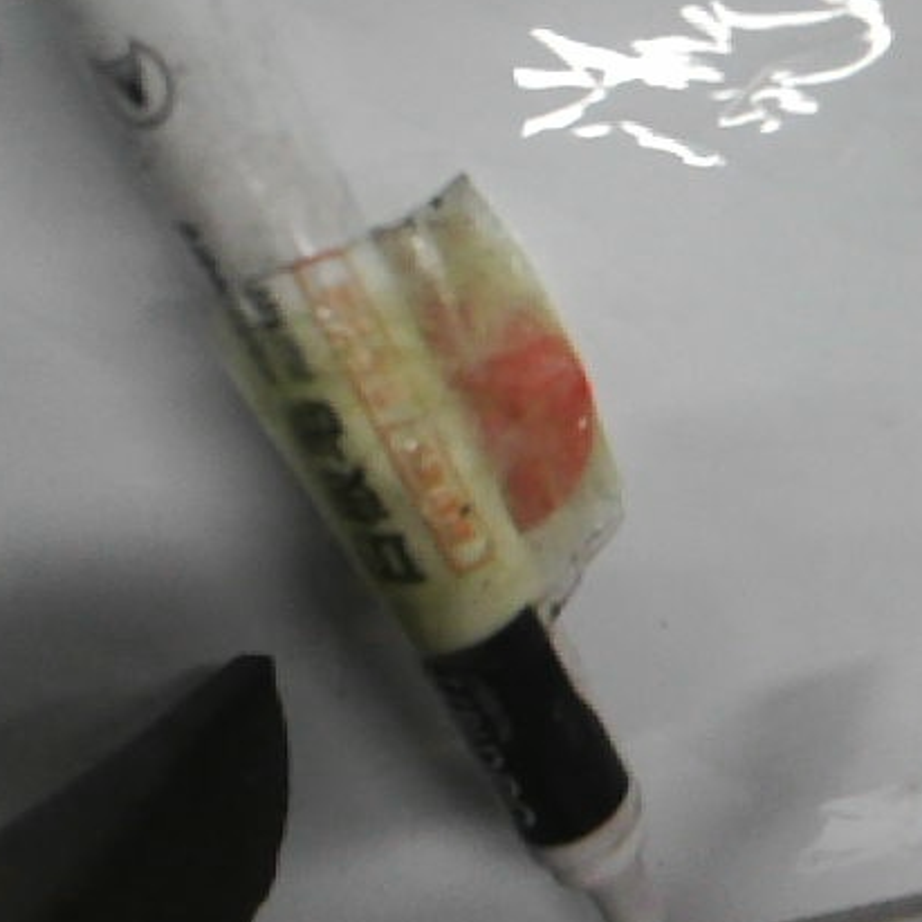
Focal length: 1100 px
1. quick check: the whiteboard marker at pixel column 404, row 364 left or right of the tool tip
Left
